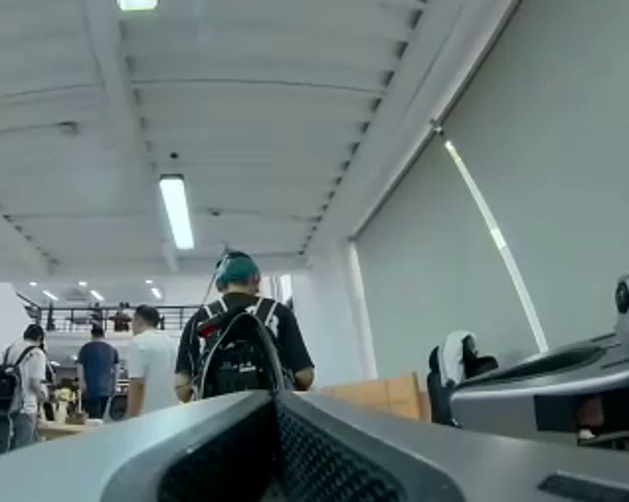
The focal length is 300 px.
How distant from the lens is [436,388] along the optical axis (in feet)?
6.189

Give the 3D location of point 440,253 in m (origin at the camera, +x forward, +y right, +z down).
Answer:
(2.508, 1.081, 0.027)

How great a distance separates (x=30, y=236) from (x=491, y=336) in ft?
17.093

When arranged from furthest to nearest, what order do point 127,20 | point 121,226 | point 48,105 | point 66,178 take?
point 121,226 → point 66,178 → point 48,105 → point 127,20

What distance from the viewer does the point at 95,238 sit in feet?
10.890

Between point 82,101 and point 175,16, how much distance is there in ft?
3.295

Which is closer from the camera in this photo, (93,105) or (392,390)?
(93,105)

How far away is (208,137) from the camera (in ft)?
7.826

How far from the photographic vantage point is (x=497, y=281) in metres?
1.962

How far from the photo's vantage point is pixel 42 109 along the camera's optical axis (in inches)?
64.08

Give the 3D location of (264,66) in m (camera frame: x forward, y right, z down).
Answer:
(1.916, -0.333, -1.341)

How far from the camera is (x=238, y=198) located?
3.239 meters

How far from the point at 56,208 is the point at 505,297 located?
172.42 inches

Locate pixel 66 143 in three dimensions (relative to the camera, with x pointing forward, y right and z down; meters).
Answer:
(1.971, -2.134, -0.957)

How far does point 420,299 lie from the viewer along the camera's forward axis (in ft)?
8.967

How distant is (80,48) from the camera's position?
53.84 inches

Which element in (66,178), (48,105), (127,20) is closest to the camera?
(127,20)

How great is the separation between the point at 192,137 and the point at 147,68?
0.736 meters

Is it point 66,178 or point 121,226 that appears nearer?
point 66,178

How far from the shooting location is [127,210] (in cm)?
297.7

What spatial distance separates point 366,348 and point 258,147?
257.4cm

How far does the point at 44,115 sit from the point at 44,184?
97.3 centimetres

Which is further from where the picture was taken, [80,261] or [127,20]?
[80,261]
